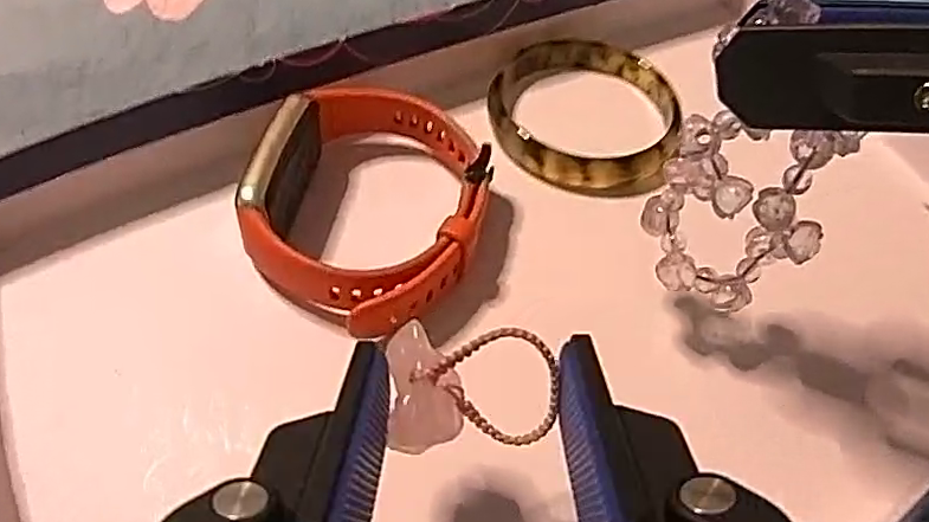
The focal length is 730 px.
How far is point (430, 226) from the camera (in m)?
0.199
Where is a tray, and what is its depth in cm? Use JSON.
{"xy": [110, 359], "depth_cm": 16.3}
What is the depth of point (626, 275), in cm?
19.1
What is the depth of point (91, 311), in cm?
17.2
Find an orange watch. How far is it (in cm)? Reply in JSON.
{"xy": [374, 305], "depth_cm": 16.3}
